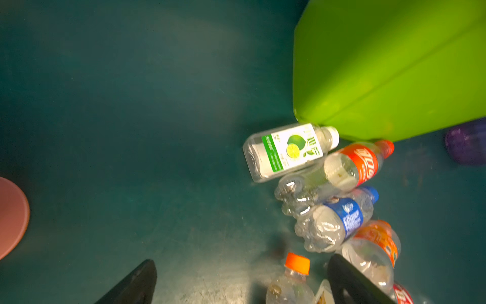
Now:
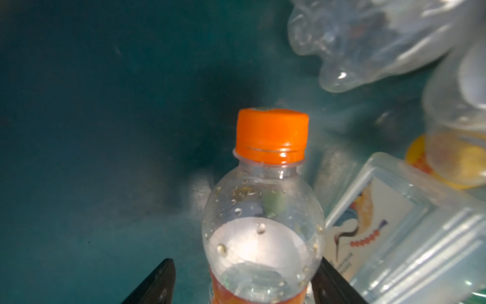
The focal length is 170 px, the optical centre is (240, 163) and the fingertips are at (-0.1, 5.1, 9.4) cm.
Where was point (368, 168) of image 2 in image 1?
[322, 286]
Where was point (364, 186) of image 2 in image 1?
[321, 293]
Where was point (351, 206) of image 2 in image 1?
[318, 302]
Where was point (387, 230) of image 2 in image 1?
out of view
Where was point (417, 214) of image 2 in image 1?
out of view
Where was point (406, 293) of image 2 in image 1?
out of view
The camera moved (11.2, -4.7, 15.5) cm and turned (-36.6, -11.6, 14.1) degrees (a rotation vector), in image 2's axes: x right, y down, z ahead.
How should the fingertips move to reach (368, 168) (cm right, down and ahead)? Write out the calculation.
Match in image 1: (322, 286)
Lens distortion: small, but non-square pixels can throw off triangulation
Depth ≈ 11.1 cm
Right of the camera = (x - centre x) * depth / focal length = (368 - 240) * 11.1 / 170 = 8.4 cm
Down from the camera = (y - centre y) * depth / focal length = (168 - 163) * 11.1 / 170 = 0.3 cm
From the fingertips = (right, down, depth) - fingertips = (8.4, 0.3, 11.1) - (-0.1, 5.1, 9.4) = (8.5, -4.8, 1.7) cm
Between the fingers? no
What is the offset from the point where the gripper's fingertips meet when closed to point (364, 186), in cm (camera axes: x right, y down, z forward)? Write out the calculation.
Match in image 1: (321, 293)
Lens distortion: small, but non-square pixels can throw off triangulation
Depth ≈ 10.7 cm
Right of the camera = (x - centre x) * depth / focal length = (364 - 240) * 10.7 / 170 = 7.8 cm
Down from the camera = (y - centre y) * depth / focal length = (186 - 163) * 10.7 / 170 = 1.4 cm
From the fingertips = (right, down, depth) - fingertips = (7.8, 1.4, 10.7) - (-0.1, 5.1, 9.4) = (7.9, -3.7, 1.3) cm
Between the fingers? no
